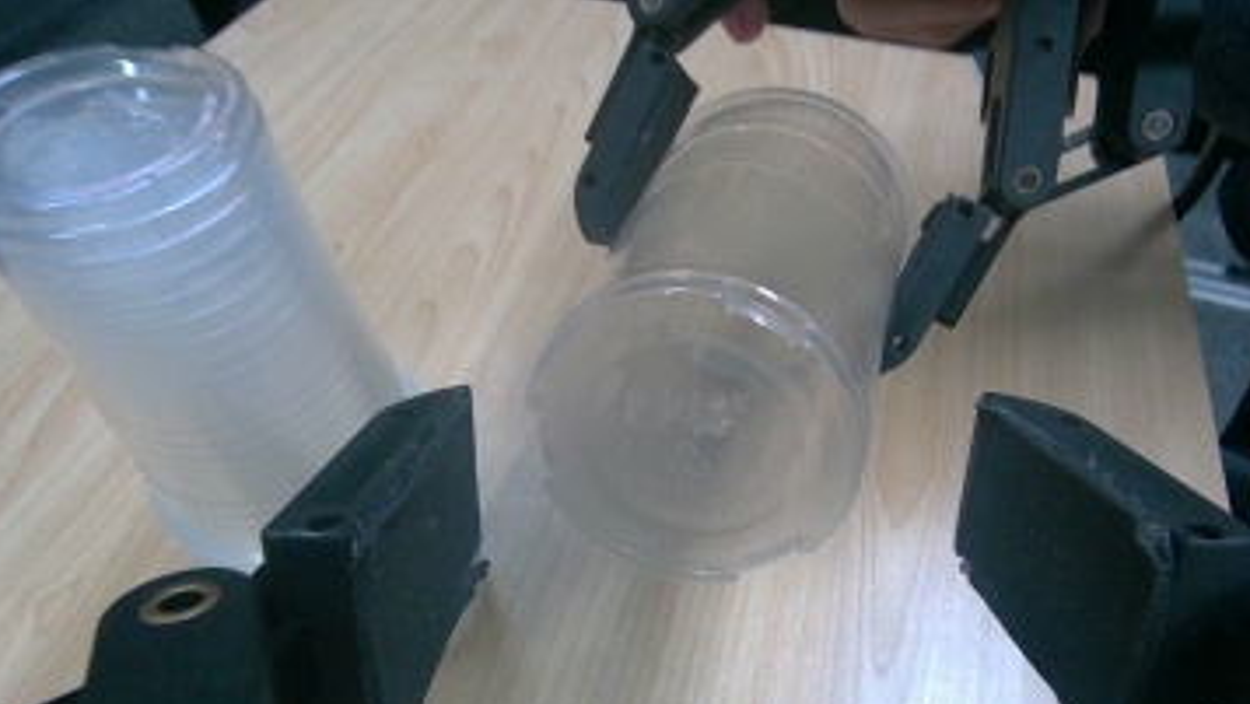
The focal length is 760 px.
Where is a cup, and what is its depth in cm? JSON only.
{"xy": [113, 180], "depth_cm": 11.7}
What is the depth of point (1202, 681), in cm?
7.0
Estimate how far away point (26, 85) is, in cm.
13.0
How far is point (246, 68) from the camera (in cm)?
48.6
